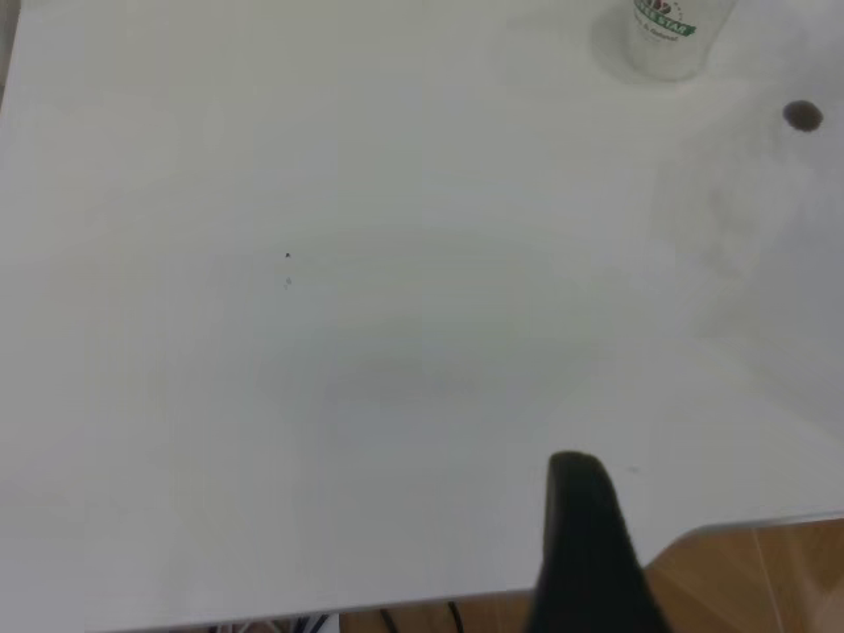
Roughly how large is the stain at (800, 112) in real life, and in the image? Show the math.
True size ≈ 2.5 cm
Edge pixels: (791, 103), (816, 128)
Apparent size = √((816 - 791)² + (128 - 103)²) = 35 px
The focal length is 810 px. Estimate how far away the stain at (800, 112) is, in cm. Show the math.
Depth = focal length · true size / apparent size = 810 · 2.5 / 35 = 57.9 cm
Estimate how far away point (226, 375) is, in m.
0.508
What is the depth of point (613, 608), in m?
0.085
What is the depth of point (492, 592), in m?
0.449
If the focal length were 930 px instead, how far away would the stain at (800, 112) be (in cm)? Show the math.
Depth = focal length · true size / apparent size = 930 · 2.5 / 35 = 66.4 cm
